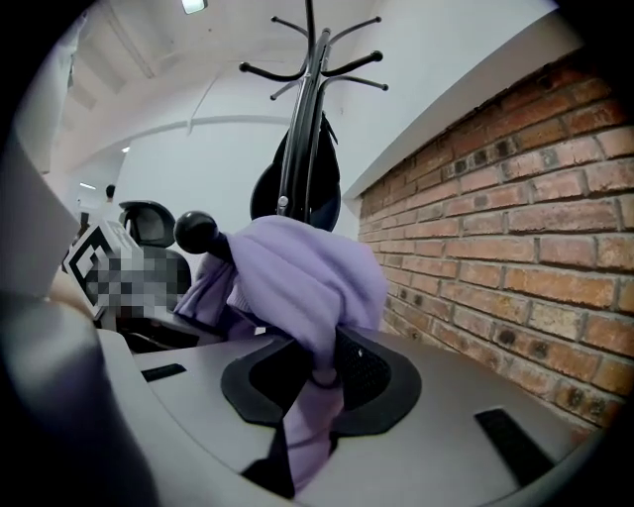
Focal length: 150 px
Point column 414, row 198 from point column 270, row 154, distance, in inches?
About 43.2 inches.
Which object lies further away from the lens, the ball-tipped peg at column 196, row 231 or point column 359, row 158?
Point column 359, row 158.
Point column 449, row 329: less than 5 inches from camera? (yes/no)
No.
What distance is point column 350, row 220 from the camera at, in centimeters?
About 100.6 centimeters.
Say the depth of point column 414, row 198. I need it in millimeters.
About 490 millimeters.
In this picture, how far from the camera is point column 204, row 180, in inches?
About 37.4 inches.
